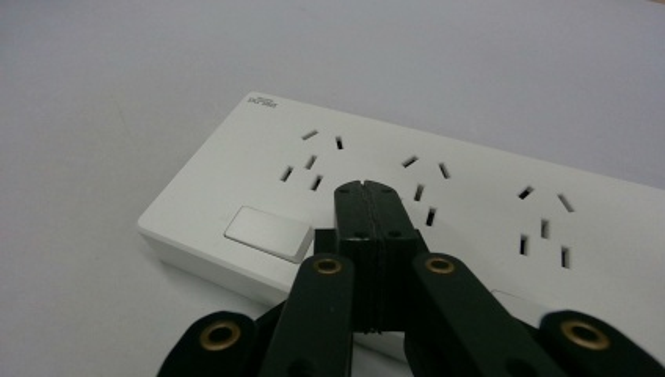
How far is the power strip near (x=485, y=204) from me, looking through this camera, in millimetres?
About 123 mm.

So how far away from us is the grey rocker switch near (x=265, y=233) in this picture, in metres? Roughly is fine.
I'd say 0.12 m.

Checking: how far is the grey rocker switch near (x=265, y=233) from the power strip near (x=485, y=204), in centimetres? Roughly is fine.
8 cm or so.

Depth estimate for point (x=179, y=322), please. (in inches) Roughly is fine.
5 in, roughly.

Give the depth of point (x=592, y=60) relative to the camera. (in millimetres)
Roughly 220 mm.

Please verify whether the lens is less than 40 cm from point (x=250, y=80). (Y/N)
Y

